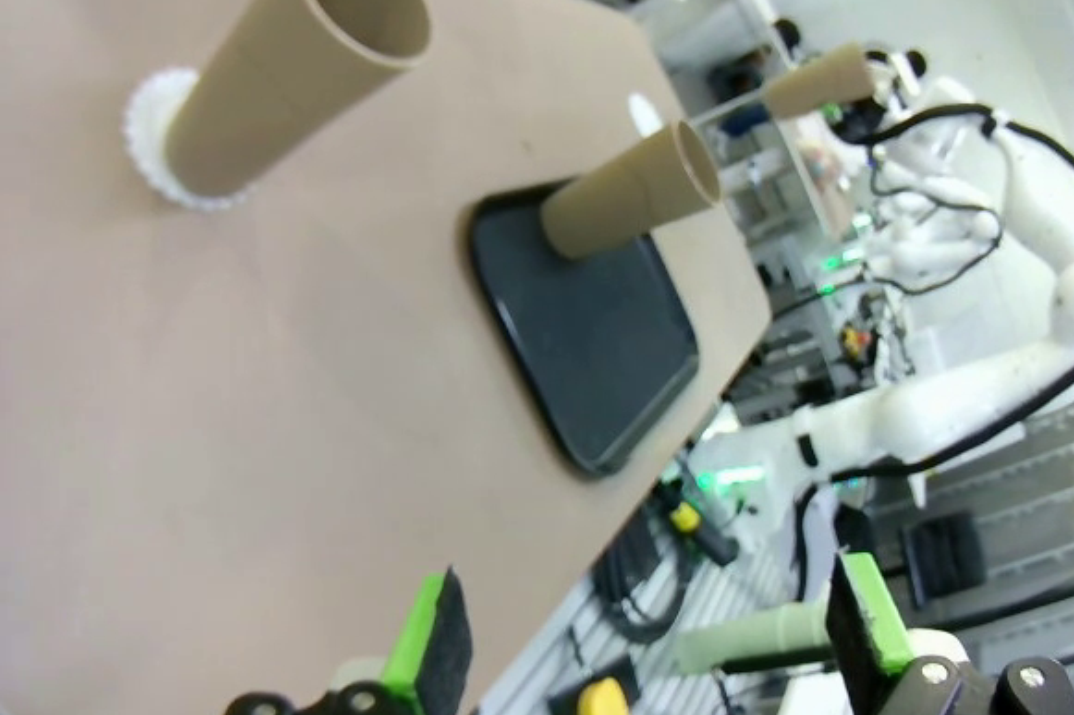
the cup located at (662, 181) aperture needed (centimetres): 7.1
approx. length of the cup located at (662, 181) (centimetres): 17.2
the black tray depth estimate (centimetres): 65.8
